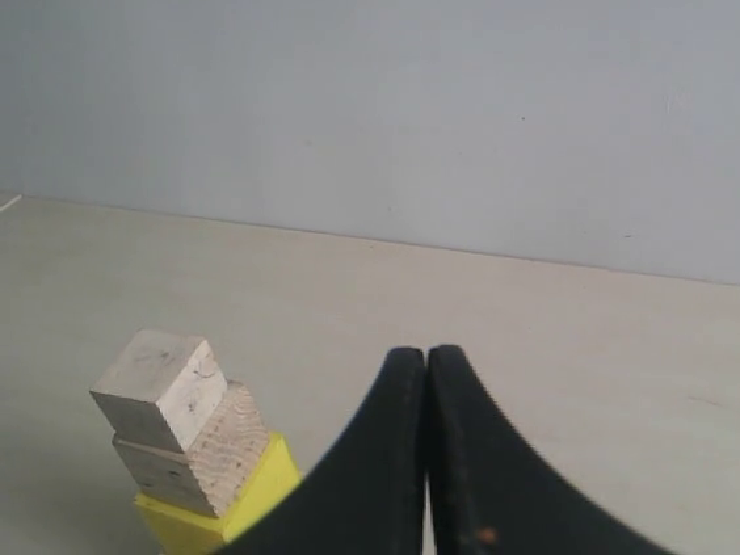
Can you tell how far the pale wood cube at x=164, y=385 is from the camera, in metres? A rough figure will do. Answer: 0.30
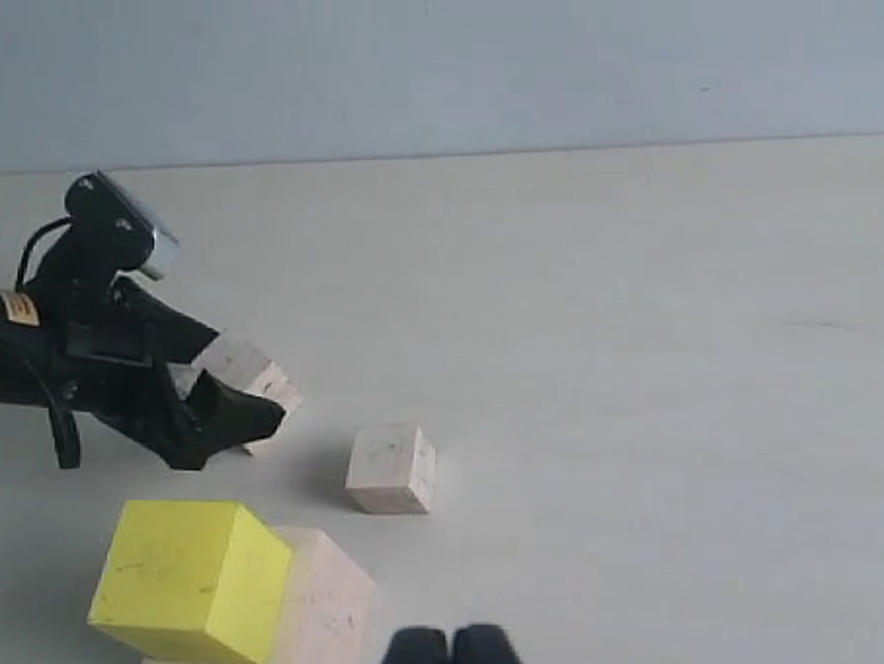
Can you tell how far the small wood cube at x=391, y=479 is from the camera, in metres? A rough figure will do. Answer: 0.54
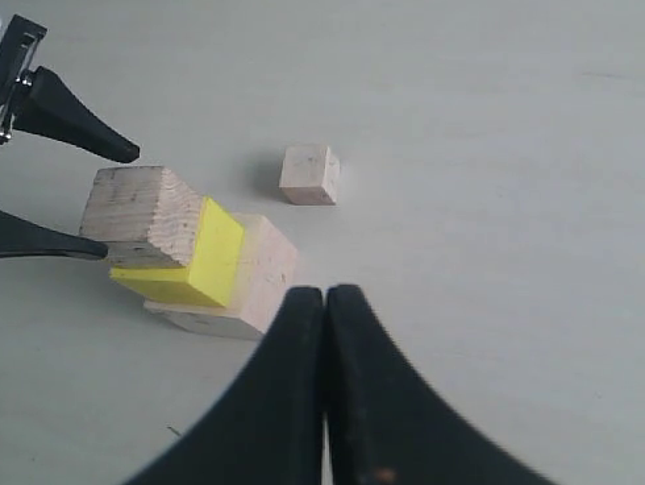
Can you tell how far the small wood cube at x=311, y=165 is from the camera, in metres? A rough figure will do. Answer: 0.54
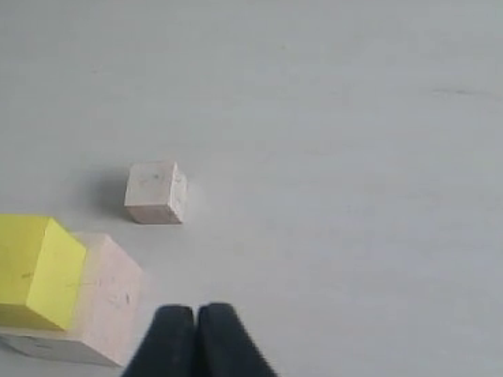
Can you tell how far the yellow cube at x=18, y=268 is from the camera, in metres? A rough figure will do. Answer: 0.42
